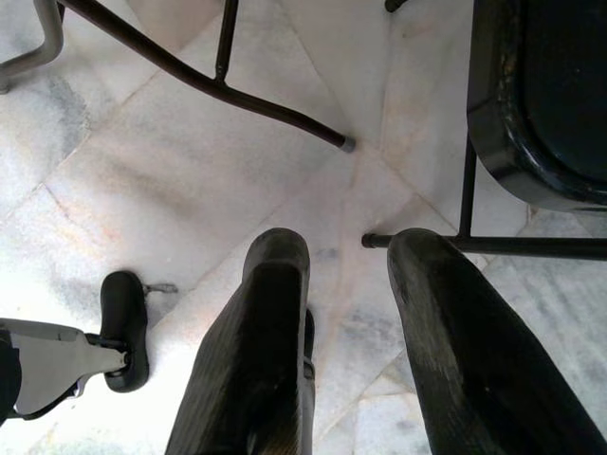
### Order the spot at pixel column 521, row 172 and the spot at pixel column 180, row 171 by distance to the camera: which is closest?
Should be the spot at pixel column 521, row 172.

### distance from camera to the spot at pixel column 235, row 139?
633 mm from the camera.

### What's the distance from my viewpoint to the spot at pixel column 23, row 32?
It's roughly 636 mm from the lens.

